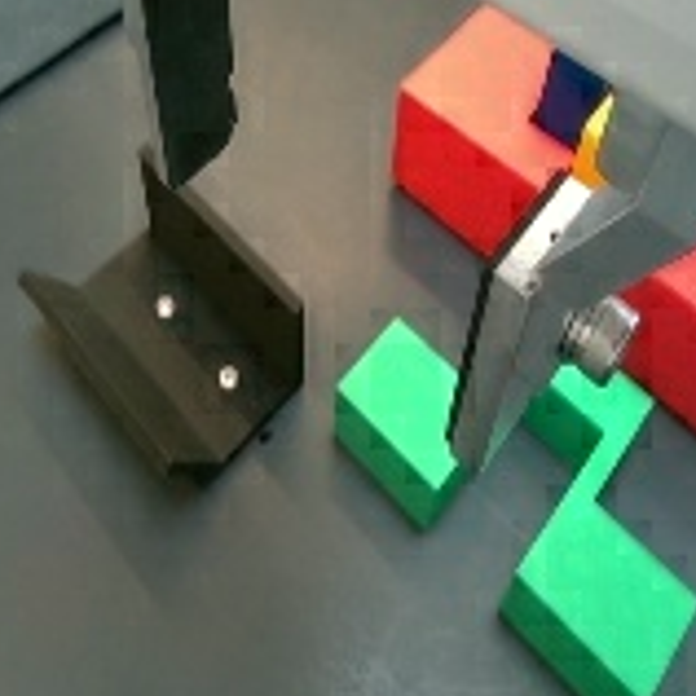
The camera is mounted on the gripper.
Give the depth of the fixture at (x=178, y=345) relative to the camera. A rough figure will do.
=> about 36cm
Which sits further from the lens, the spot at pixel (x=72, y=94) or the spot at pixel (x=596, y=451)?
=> the spot at pixel (x=72, y=94)
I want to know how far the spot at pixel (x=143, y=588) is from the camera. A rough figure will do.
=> about 30cm
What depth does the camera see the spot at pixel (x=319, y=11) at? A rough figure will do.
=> about 51cm
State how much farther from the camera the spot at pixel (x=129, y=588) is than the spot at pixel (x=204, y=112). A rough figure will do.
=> about 14cm
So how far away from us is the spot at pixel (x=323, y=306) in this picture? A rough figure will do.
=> about 38cm
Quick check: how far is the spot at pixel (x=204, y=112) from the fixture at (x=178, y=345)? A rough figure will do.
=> about 21cm
